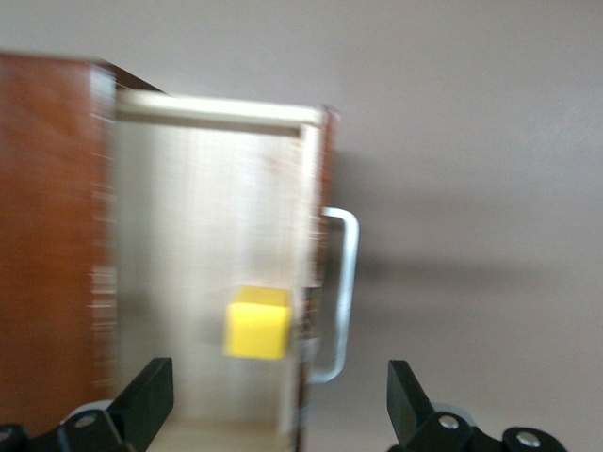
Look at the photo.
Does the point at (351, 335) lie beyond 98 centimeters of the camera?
no
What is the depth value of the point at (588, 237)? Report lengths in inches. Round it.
18 inches
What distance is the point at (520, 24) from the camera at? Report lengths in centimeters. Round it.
43 centimeters
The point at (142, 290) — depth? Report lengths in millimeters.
340 millimeters
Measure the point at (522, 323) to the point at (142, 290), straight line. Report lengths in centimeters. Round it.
47 centimeters
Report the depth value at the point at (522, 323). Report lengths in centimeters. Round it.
49 centimeters
